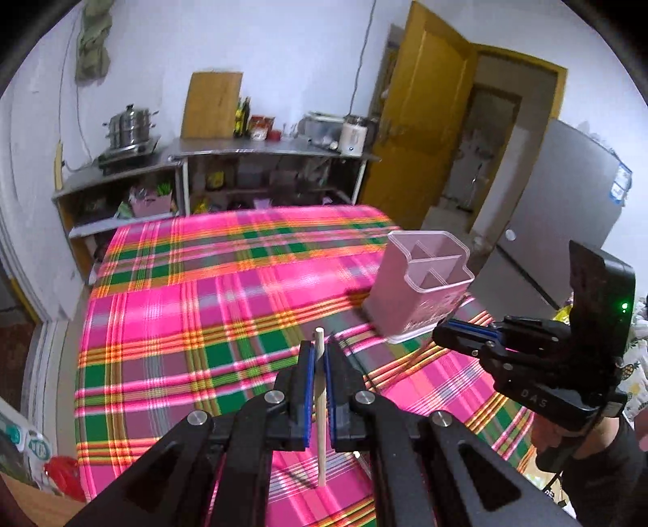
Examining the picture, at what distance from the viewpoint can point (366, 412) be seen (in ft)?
0.240

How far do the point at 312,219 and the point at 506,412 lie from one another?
24.21 inches

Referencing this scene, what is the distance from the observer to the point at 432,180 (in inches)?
72.74

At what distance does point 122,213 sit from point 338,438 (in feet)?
4.566

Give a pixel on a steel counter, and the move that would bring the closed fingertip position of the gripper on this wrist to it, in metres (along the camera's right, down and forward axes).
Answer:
(266,148), offset (-0.277, -0.722, 0.983)

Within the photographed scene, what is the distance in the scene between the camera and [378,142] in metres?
1.382

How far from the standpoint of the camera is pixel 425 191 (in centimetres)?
190.3

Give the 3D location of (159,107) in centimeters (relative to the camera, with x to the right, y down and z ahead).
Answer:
(-96.0, -104.7, 96.1)

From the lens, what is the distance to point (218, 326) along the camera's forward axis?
0.334m

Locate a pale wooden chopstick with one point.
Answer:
(320,438)

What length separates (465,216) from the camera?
128.69 inches

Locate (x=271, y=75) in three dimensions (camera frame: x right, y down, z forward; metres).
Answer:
(-0.308, -1.300, 1.125)

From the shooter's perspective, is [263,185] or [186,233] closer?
[186,233]

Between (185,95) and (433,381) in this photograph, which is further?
(185,95)

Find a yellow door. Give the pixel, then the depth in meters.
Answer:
[420, 134], 1.466 meters

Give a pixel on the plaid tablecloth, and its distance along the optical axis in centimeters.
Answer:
(211, 307), 35.6 centimeters

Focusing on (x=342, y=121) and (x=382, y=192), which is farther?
(x=382, y=192)

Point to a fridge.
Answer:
[567, 210]

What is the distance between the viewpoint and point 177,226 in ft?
1.654

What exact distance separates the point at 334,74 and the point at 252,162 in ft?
2.819

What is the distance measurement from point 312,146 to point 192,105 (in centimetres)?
80.3

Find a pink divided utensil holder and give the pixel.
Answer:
[420, 283]

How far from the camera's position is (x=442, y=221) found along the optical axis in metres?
2.819
